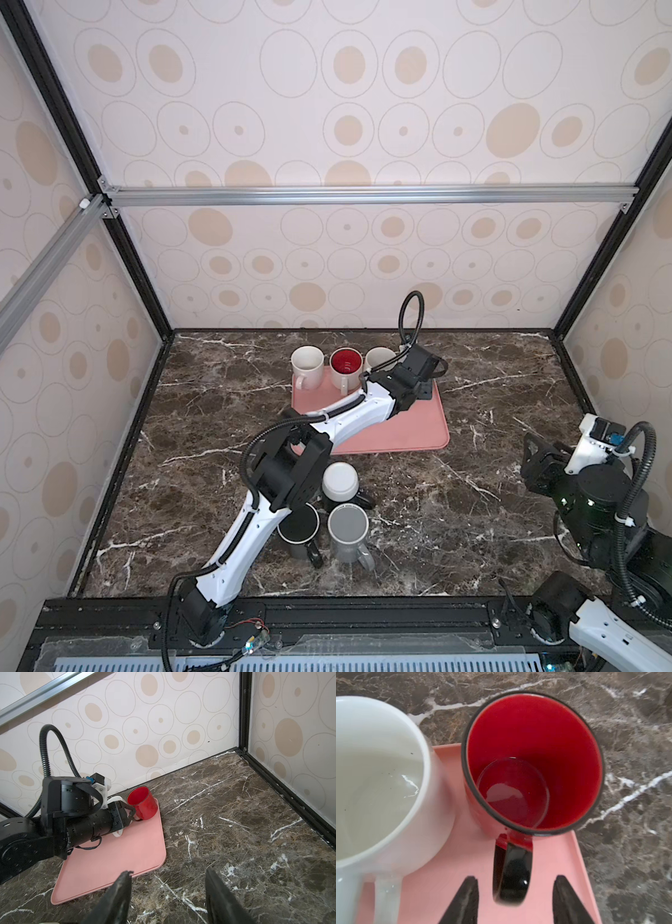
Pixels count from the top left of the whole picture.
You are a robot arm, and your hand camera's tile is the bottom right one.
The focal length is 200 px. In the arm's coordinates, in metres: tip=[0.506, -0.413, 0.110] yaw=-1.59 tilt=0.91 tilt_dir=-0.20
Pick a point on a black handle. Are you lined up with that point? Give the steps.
Black handle: pixel (512, 865)
Spot straight below the gripper: (509, 889)
Error right in the image ≈ 0.001 m
Error up in the image ≈ 0.011 m
Image right, in the arm's axes = (cos(yaw), sin(yaw)) = (cos(-1.59), sin(-1.59)) = (-0.019, -1.000)
Image up, in the arm's axes = (-sin(yaw), cos(yaw)) = (1.000, -0.019)
Move = error right · image right + error up · image up = 0.001 · (-0.019, -1.000) + 0.011 · (1.000, -0.019) = (0.011, -0.001) m
Goal = tip + move = (0.506, -0.413) + (0.011, -0.001) = (0.517, -0.414) m
Length of the move = √(0.011² + (-0.001)²) = 0.011 m
Lined up (within 0.02 m)? 0.011 < 0.02, so yes
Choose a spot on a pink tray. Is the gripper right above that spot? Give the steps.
Pink tray: pixel (421, 893)
Spot straight below the gripper: (509, 889)
Error right in the image ≈ -0.052 m
Error up in the image ≈ -0.006 m
Image right, in the arm's axes = (cos(yaw), sin(yaw)) = (cos(-1.59), sin(-1.59)) = (-0.019, -1.000)
Image up, in the arm's axes = (-sin(yaw), cos(yaw)) = (1.000, -0.019)
Move = error right · image right + error up · image up = -0.052 · (-0.019, -1.000) + (-0.006) · (1.000, -0.019) = (-0.005, 0.052) m
Goal = tip + move = (0.506, -0.413) + (-0.005, 0.052) = (0.501, -0.361) m
Length of the move = √((-0.005)² + 0.052²) = 0.052 m
Lined up (within 0.02 m)? 0.052 ≥ 0.02, so no
